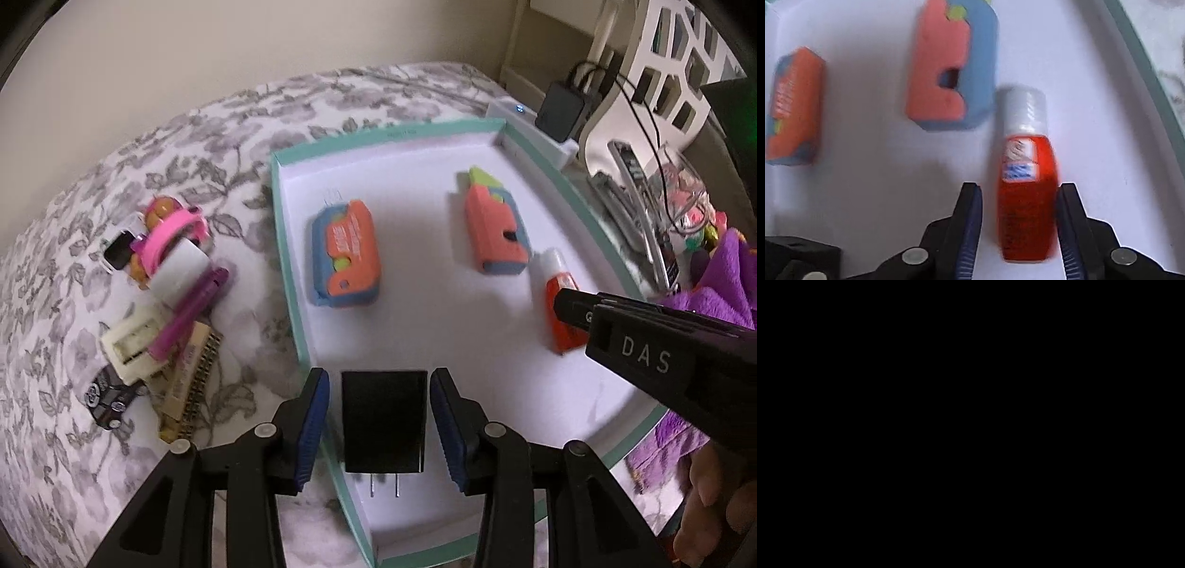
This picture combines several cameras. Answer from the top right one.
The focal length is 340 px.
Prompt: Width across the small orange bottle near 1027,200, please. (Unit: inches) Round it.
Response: 1

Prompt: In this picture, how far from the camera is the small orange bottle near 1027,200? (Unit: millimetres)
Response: 128

